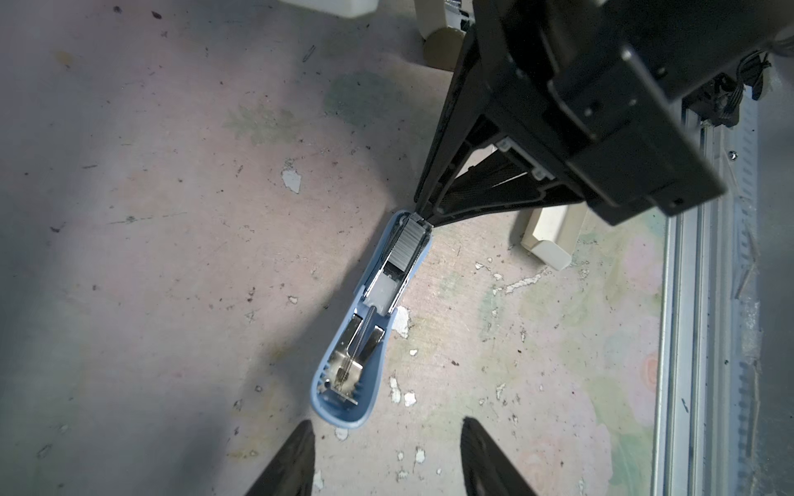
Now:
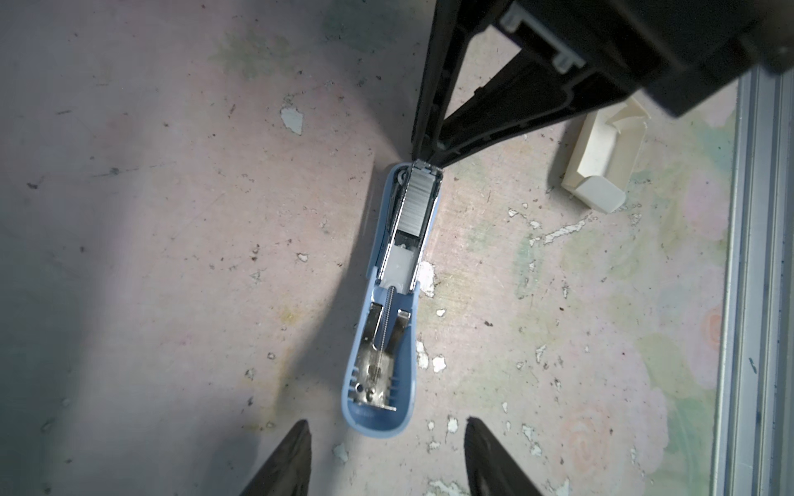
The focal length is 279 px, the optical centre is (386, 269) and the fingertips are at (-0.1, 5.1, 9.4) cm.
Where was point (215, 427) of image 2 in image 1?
[202, 452]
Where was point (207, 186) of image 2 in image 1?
[213, 234]
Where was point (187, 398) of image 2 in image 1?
[179, 426]
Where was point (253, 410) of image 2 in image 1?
[238, 439]
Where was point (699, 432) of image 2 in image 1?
[640, 466]
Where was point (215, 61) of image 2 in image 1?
[228, 128]
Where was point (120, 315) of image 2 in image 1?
[123, 348]
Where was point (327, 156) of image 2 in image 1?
[320, 212]
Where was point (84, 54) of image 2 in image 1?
[114, 118]
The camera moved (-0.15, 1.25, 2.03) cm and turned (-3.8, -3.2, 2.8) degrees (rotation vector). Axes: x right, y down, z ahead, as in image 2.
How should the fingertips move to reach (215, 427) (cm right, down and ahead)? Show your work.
Match in image 1: (202, 452)
Lens distortion: small
Without the rotation = (202, 452) rotated by (3.8, 3.2, -2.8) degrees = (238, 429)
Parallax in x = 238 − 215 = 23 px
Pixels from centre = 238 − 386 = -148 px
Depth = (focal length × move right − pixels from centre × move ahead) / parallax = (279 × (-0.15) − (-148) × 2.03) / 23 = (-41.85 − (-300.44)) / 23 = 258.59 / 23 = 11.2 cm
Right of the camera ≈ -6.9 cm
Down from the camera ≈ 5.9 cm
From the fingertips = (right, down, depth) − fingertips = (-6.9, 5.9, 11.2) − (-0.1, 5.1, 9.4) = (-6.8, 0.8, 1.8) cm
Would closing now pinch that exact spot? no
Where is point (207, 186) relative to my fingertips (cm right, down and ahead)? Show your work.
Match in image 1: (213, 234)
Lens distortion: small
Without the rotation = (213, 234) rotated by (3.8, 3.2, -2.8) degrees = (230, 224)
Parallax in y = 224 − 186 = 38 px
Pixels from centre = 224 − 269 = -45 px
Depth = (focal length × move down − pixels from centre × move ahead) / parallax = (279 × 1.25 − (-45) × 2.03) / 38 = (348.75 − (-91.35)) / 38 = 440.1 / 38 = 11.6 cm
Right of the camera ≈ -7.4 cm
Down from the camera ≈ -3.3 cm
From the fingertips = (right, down, depth) − fingertips = (-7.4, -3.3, 11.6) − (-0.1, 5.1, 9.4) = (-7.3, -8.4, 2.2) cm
Would closing now pinch that exact spot? no
